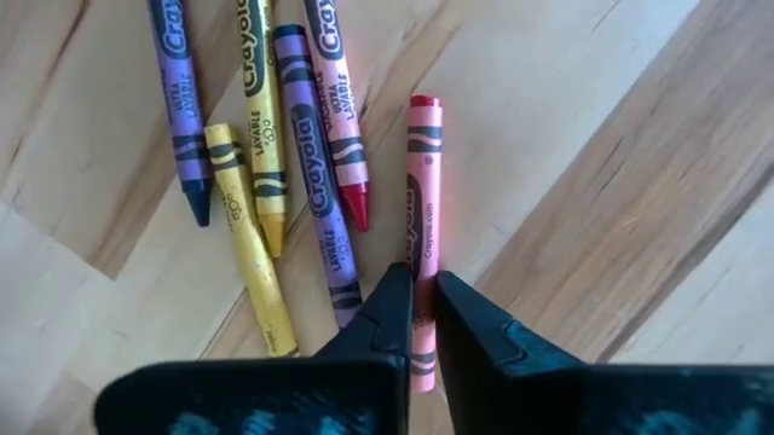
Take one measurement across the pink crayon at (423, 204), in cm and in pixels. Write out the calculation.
Real span ≈ 7.2 cm
Endpoints: (422, 390), (425, 97)
Span in the image = √((425 − 422)² + (390 − 97)²) = 293 px
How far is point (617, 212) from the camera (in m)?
0.09
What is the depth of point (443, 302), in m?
0.09
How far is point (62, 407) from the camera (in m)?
0.12
